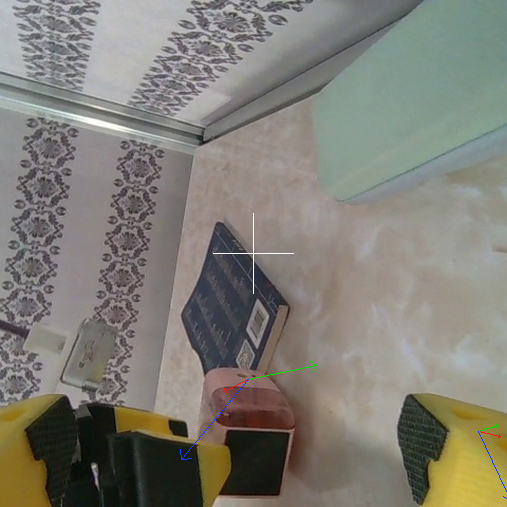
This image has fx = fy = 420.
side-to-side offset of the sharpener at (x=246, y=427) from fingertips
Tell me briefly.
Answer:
Maybe 0.7cm right.
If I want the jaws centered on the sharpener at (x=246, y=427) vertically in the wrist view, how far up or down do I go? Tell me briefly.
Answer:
Just 14.7cm down.
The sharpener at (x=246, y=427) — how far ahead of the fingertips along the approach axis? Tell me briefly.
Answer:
12.9cm in the pointing direction.
